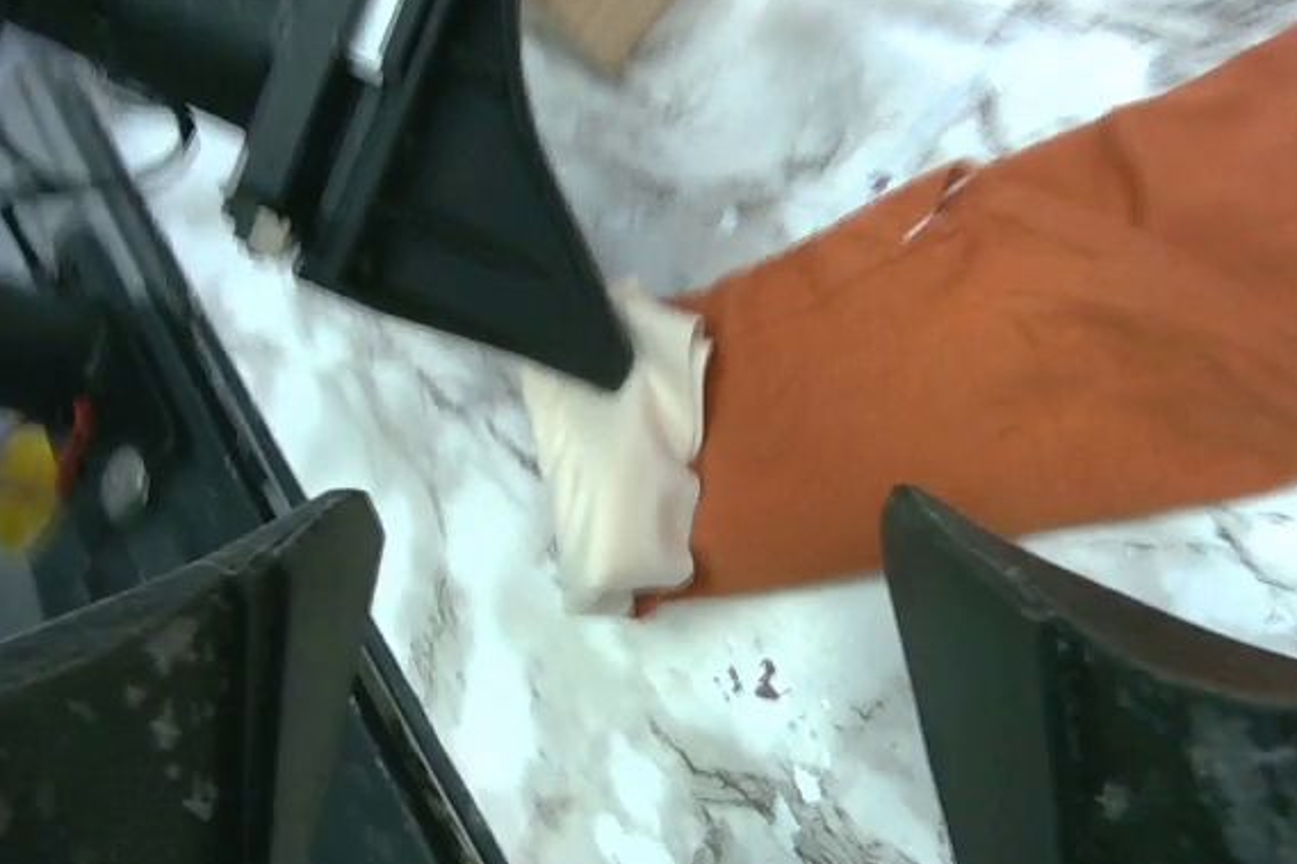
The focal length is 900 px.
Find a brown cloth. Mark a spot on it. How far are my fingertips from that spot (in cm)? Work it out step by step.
Where the fingertips would meet: at (628, 511), depth ≈ 14.9 cm
Brown cloth: at (1129, 324), depth ≈ 19.1 cm
Ahead = object depth − fingertip depth = 19.1 − 14.9 = 4.2 cm
Right of the fingertips ≈ 10.6 cm
Down from the fingertips ≈ -3.4 cm
Total distance = √(ahead² + right² + down²) = √(4.2² + 10.6² + (-3.4)²) = 11.9 cm
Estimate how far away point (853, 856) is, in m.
0.205
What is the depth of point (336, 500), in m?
0.134
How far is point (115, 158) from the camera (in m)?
0.495
